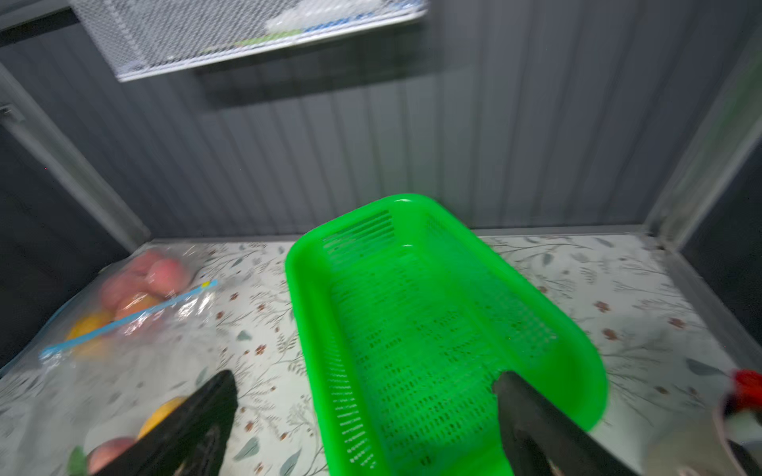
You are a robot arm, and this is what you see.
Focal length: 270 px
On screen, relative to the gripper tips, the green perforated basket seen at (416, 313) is higher.
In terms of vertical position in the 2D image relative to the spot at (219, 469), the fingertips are further up.
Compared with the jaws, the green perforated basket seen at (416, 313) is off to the right.
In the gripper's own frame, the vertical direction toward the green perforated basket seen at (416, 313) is down.
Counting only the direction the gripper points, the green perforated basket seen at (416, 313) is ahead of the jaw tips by 10.2 inches.
